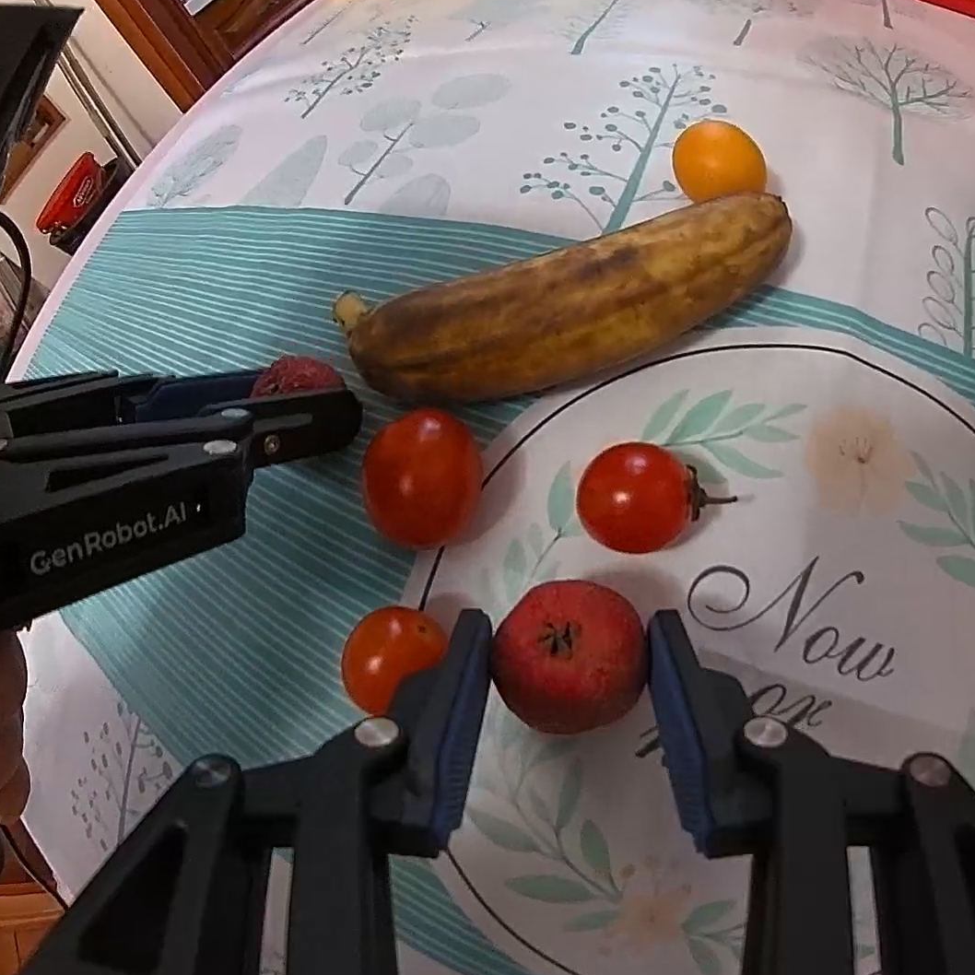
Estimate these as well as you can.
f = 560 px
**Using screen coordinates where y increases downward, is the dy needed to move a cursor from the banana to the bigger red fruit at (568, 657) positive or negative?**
Positive

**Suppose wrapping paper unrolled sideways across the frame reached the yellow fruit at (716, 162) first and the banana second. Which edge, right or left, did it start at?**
Right

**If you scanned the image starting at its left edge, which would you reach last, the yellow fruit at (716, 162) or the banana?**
The yellow fruit

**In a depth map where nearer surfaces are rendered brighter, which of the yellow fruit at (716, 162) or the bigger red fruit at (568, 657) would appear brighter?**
The bigger red fruit

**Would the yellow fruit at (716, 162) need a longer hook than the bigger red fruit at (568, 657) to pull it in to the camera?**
Yes

